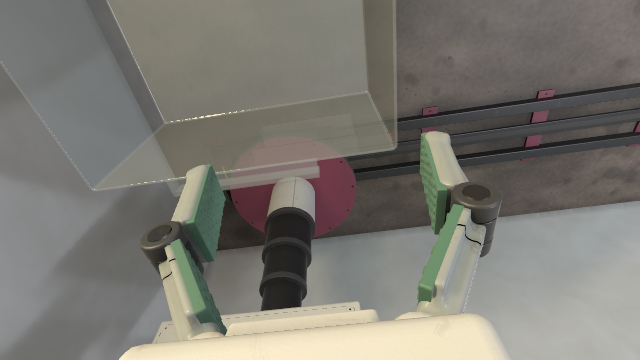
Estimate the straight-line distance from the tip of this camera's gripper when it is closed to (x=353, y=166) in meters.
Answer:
1.197

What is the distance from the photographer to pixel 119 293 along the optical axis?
3.136 ft

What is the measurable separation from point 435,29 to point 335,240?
3.443 feet

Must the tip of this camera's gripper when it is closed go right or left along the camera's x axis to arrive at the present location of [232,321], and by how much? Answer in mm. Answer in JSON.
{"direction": "left", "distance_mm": 158}

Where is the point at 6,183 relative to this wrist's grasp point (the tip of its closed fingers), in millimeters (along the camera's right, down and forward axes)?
(-717, 12, 518)

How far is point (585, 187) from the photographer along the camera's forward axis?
1422 millimetres

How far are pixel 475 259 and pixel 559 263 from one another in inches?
60.86

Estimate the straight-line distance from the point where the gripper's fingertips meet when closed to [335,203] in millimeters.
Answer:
979

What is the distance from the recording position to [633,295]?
1.097 m

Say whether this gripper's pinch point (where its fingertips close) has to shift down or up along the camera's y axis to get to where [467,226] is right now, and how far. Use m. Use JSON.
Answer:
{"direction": "down", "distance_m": 0.019}

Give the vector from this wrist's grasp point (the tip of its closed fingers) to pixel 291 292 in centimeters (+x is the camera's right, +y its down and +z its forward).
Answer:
(-6.7, 27.3, 54.8)

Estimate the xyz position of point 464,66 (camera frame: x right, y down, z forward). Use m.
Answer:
(0.542, -0.426, 1.107)

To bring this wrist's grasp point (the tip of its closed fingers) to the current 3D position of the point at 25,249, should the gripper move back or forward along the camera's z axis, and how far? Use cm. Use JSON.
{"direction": "forward", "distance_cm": 53.9}

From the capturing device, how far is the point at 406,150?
1.271 meters

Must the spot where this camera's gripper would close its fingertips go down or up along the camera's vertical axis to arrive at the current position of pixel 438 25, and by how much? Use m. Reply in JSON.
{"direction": "up", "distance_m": 0.535}

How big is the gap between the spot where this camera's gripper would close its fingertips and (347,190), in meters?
0.946

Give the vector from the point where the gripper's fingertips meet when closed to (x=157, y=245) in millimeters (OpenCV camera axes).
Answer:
(-58, 28, -50)

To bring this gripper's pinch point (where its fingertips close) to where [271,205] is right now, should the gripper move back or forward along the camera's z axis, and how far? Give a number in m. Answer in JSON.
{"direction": "forward", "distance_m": 0.812}

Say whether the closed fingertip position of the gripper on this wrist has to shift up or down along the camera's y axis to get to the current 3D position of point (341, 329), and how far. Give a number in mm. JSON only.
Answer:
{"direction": "down", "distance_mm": 33}

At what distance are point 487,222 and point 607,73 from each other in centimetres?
151.8
